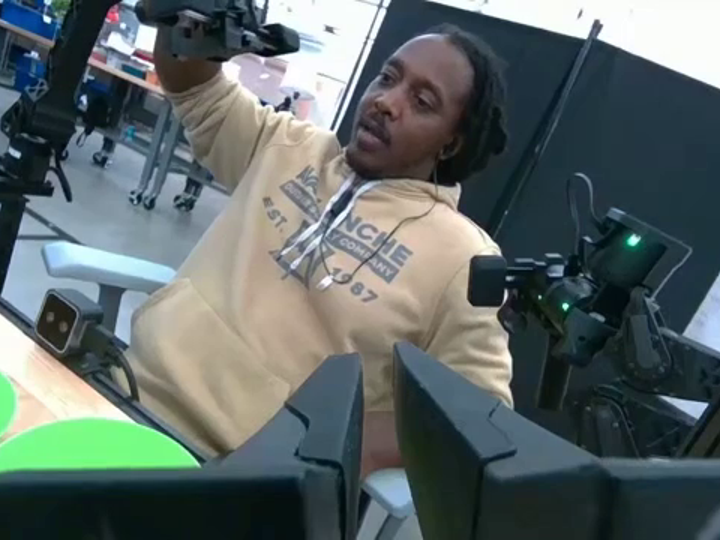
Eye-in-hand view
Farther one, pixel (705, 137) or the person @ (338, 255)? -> Pixel (705, 137)
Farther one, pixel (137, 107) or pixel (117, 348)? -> Pixel (137, 107)
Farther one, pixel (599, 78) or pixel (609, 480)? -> Pixel (599, 78)
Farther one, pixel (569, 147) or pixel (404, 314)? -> Pixel (569, 147)
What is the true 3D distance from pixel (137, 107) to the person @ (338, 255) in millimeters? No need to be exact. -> 4050 millimeters
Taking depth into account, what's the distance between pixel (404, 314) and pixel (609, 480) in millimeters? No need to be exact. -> 492 millimeters
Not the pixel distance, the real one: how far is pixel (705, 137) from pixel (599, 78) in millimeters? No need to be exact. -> 344 millimeters
